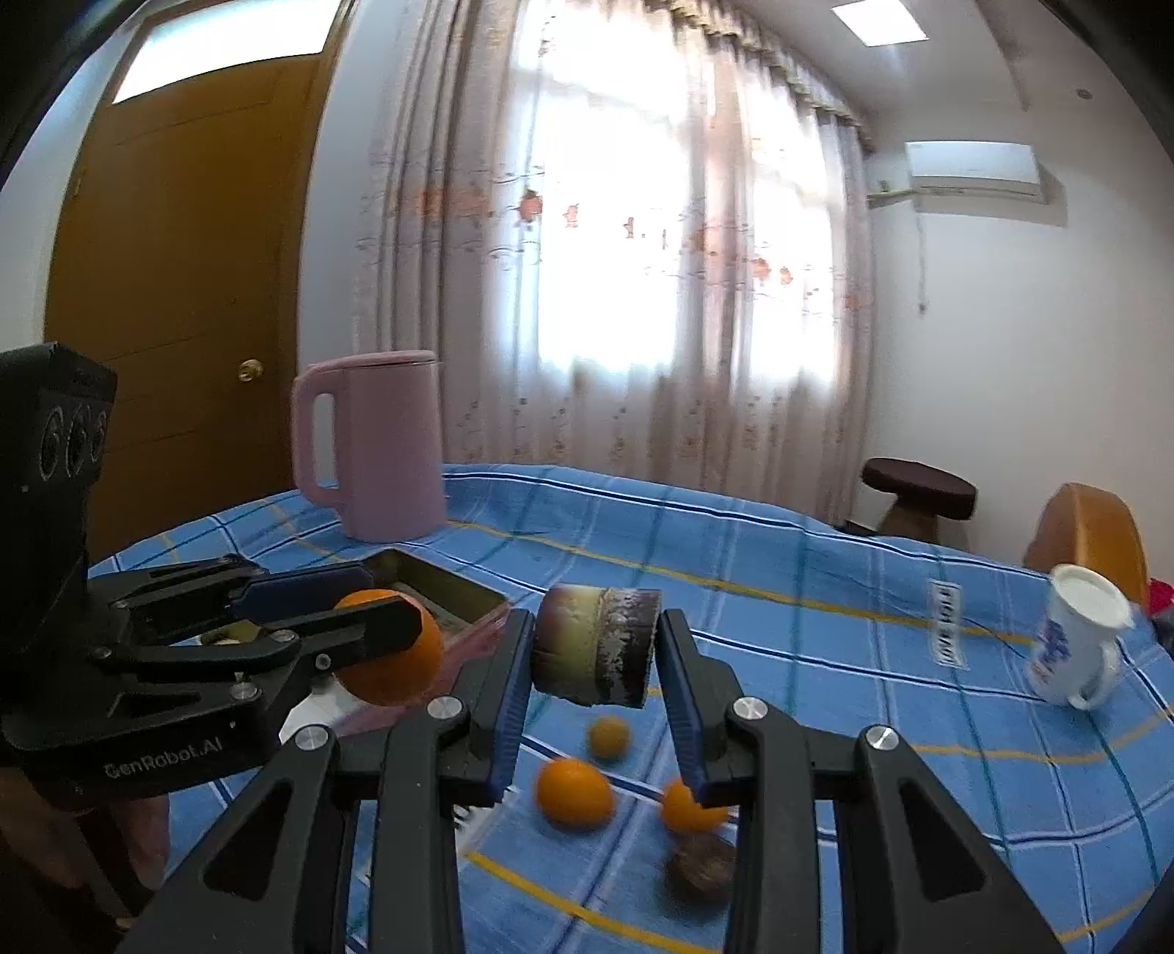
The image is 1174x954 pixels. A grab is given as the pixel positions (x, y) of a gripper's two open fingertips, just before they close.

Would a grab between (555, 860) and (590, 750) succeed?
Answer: Yes

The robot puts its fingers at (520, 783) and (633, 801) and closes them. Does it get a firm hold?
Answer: Yes

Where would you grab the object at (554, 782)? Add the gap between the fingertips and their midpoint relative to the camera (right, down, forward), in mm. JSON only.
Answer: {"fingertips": [[558, 864], [586, 747]], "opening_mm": 77, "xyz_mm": [-9, 148, 191]}

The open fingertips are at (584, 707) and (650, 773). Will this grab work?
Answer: Yes

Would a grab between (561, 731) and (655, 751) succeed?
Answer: Yes

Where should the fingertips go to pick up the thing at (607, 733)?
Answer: [[568, 739], [646, 746]]

